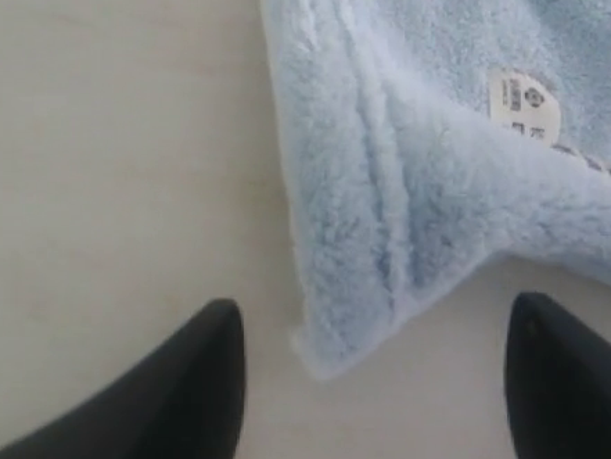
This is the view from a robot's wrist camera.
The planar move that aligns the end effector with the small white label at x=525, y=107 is 3.8 cm to the right and 3.0 cm up.
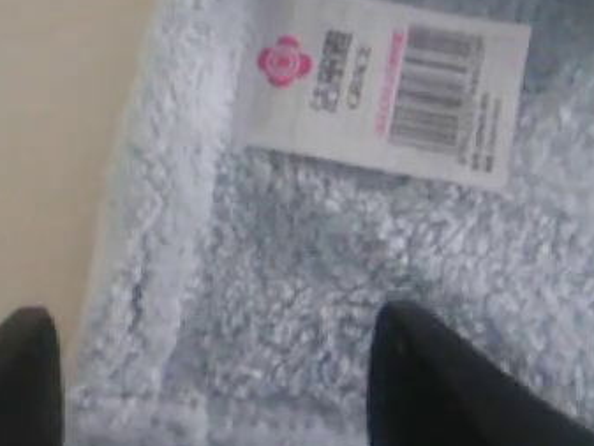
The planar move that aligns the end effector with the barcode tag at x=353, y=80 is 2.2 cm to the right and 3.5 cm up.
